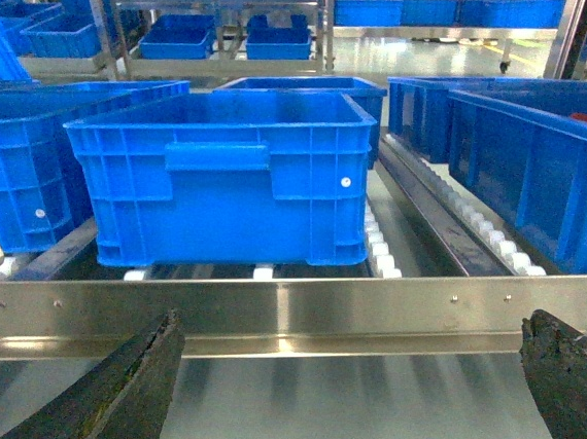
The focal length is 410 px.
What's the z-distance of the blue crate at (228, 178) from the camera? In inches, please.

17.2 inches.

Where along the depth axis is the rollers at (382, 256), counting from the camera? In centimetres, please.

51.0 centimetres.

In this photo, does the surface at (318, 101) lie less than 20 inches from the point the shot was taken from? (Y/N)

N.

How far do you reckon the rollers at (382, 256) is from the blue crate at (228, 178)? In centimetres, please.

21.3 centimetres.

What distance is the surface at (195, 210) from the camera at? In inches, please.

17.8 inches.

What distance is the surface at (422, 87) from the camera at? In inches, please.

35.8 inches.

